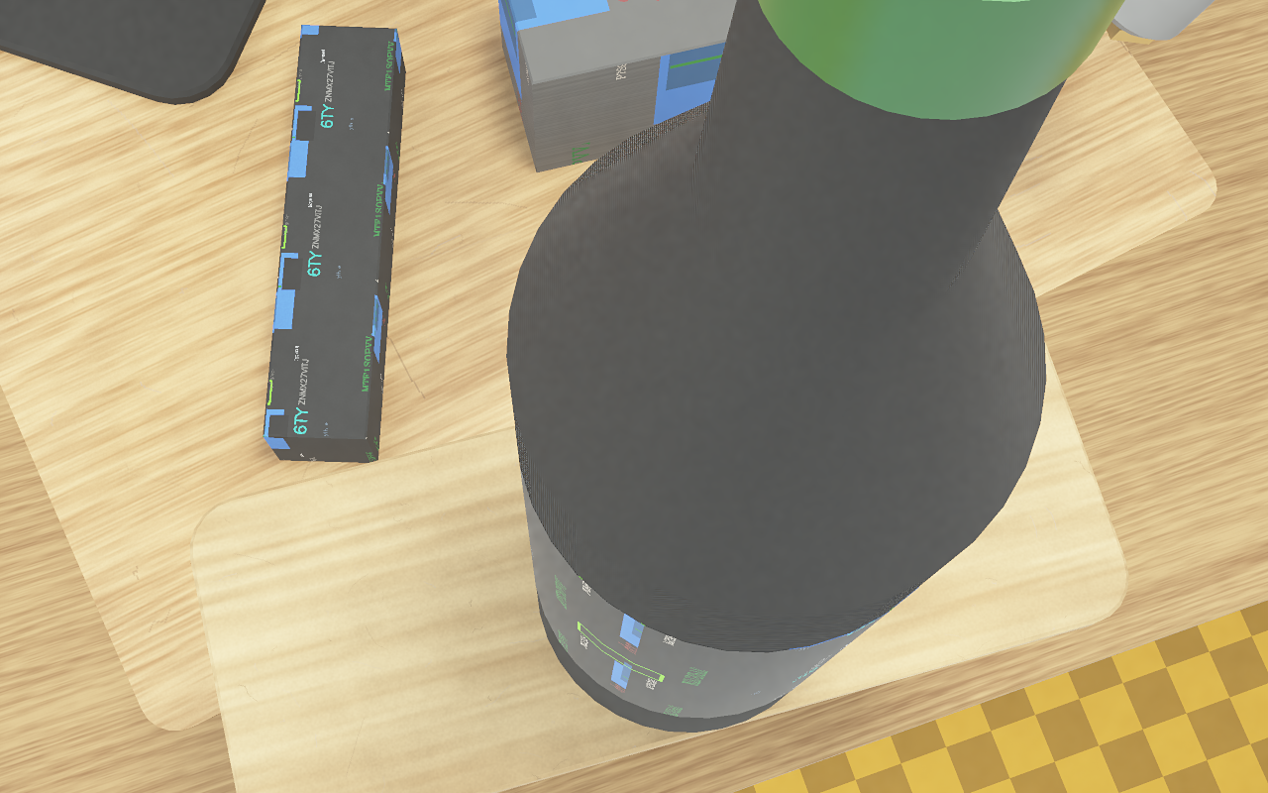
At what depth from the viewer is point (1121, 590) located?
1.308 ft

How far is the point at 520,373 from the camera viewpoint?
0.691 ft

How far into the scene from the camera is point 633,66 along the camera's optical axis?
618 millimetres

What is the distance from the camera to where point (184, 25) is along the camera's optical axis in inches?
27.23

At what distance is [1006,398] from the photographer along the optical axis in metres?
0.195

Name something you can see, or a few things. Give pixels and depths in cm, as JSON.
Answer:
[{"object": "box", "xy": [337, 247], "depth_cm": 63.2}]

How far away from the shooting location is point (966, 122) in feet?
0.400

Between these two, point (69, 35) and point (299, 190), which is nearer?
point (299, 190)

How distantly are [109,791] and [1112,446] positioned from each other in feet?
1.424

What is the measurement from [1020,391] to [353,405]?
44.3cm

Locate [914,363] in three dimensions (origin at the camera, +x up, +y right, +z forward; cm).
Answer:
(0.4, 3.1, 17.1)

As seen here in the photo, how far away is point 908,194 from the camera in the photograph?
13.3 cm

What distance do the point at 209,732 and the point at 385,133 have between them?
0.253 m

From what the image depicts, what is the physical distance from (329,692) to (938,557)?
218 mm

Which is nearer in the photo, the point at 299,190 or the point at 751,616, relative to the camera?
the point at 751,616

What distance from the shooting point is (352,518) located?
39.7 cm

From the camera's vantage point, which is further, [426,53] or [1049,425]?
[426,53]

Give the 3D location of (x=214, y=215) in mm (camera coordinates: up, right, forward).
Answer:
(79, -183, 676)
